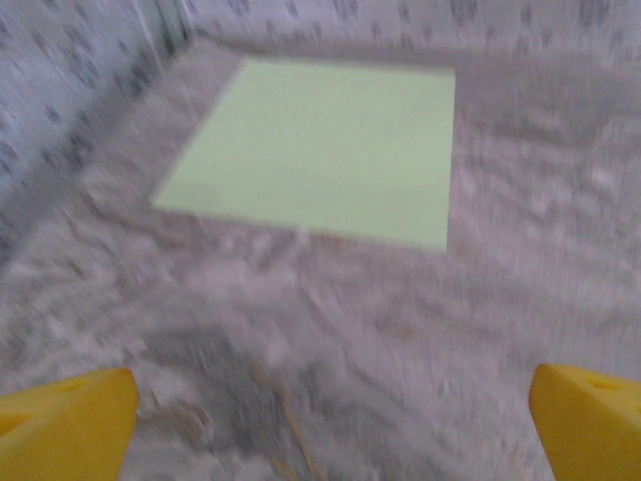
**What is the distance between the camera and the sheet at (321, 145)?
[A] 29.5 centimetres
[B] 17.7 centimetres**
A

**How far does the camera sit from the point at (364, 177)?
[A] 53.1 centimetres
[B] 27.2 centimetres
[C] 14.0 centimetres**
B

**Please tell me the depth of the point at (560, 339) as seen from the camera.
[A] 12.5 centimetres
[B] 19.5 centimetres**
B

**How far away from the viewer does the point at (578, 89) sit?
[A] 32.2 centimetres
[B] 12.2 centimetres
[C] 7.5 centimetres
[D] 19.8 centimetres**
A

